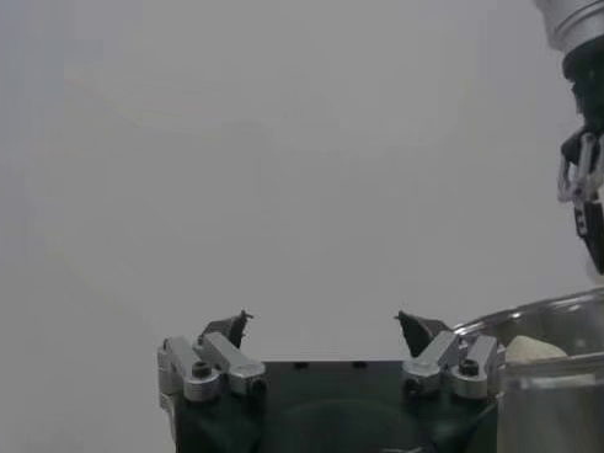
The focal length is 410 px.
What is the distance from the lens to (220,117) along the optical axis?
0.686 m

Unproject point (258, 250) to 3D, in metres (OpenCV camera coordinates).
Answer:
(-0.071, 0.040, 0.671)

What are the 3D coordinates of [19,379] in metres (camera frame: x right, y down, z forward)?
(-0.431, 0.233, 0.609)

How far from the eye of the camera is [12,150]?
0.638 metres

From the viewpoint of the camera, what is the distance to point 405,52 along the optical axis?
2.428ft

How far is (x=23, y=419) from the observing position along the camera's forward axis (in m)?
0.604

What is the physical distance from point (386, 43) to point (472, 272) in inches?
17.29

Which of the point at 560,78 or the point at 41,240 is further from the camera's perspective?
the point at 560,78

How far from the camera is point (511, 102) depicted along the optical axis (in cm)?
75.1

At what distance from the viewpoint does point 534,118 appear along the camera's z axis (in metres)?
0.753

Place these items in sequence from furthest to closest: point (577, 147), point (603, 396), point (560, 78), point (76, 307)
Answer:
point (560, 78) > point (76, 307) > point (577, 147) > point (603, 396)

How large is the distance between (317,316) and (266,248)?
0.142 metres

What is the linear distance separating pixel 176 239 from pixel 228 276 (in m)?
0.103

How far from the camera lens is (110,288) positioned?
638 millimetres

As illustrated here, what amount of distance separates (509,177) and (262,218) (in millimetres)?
454

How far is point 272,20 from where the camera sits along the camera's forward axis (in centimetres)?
71.6

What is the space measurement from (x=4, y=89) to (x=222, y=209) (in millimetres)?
398

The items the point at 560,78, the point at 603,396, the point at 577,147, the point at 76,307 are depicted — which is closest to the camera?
the point at 603,396

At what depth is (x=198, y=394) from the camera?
141 millimetres

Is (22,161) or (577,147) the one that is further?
(22,161)

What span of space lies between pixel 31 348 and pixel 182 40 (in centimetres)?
55.4

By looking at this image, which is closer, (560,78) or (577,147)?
(577,147)

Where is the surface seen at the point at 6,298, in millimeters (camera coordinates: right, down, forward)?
(-455, 111, 617)
